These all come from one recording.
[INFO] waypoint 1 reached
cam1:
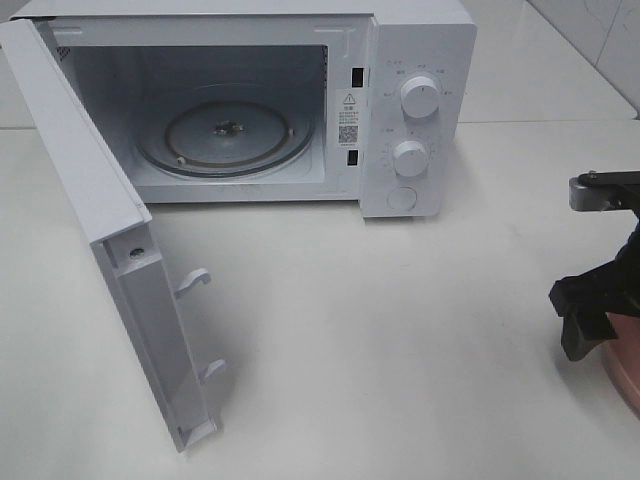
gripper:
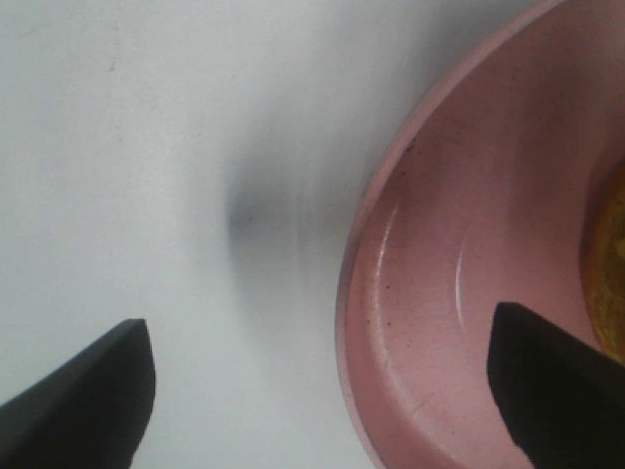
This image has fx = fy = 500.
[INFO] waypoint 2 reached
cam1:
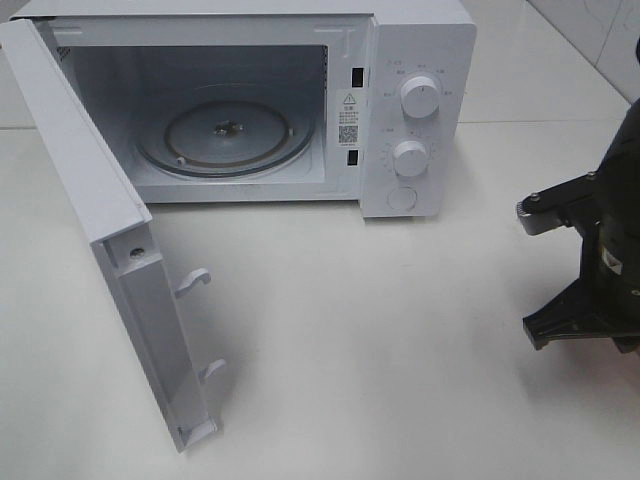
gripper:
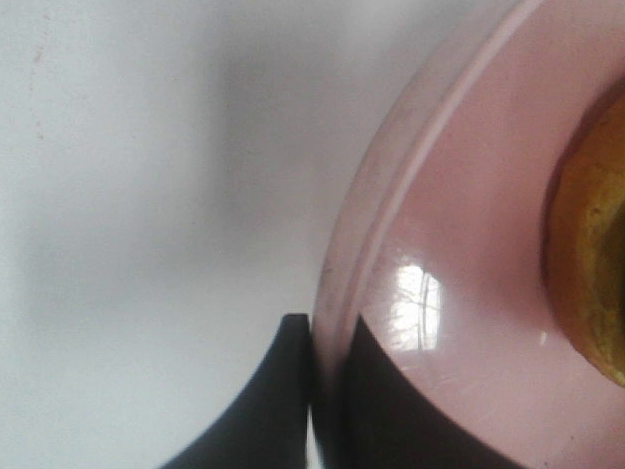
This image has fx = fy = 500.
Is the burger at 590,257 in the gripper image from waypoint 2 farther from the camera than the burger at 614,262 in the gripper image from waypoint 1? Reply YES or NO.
NO

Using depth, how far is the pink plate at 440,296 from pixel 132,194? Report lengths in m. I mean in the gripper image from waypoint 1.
0.108 m

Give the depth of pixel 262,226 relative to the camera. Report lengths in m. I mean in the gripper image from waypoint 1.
0.168 m

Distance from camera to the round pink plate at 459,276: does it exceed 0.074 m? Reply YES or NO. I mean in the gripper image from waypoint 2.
YES

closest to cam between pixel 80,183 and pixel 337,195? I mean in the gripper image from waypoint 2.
pixel 80,183

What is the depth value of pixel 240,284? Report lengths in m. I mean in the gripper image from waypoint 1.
0.174 m

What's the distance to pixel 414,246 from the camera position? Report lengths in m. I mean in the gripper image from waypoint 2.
0.116 m

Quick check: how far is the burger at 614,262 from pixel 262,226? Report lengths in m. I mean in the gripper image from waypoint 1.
0.113 m

